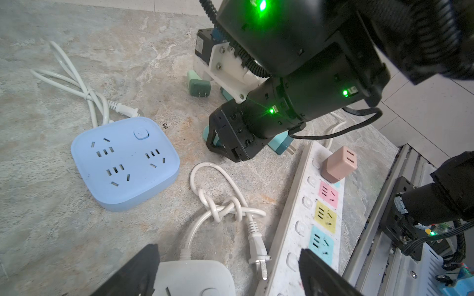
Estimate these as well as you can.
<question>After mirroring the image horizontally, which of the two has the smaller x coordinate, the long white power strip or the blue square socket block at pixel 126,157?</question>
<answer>The long white power strip.</answer>
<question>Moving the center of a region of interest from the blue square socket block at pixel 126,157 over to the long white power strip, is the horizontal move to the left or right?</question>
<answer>Right.</answer>
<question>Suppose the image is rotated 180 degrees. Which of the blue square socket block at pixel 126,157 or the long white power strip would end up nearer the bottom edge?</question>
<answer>The blue square socket block.</answer>
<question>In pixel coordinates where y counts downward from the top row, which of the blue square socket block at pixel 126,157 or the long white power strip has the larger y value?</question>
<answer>The long white power strip.</answer>
